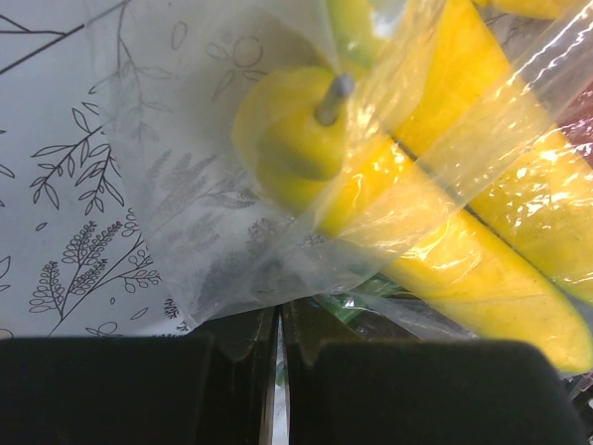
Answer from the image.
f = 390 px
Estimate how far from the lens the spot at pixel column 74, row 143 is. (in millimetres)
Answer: 90
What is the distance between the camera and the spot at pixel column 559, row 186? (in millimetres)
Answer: 119
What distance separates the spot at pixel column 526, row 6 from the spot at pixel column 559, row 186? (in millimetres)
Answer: 52
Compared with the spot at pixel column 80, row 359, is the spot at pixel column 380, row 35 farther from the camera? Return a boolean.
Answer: true
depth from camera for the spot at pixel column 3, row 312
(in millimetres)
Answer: 105
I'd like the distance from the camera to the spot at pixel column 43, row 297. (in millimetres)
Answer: 108
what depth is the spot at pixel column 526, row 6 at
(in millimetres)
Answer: 107
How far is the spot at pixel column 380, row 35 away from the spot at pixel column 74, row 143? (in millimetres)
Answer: 79
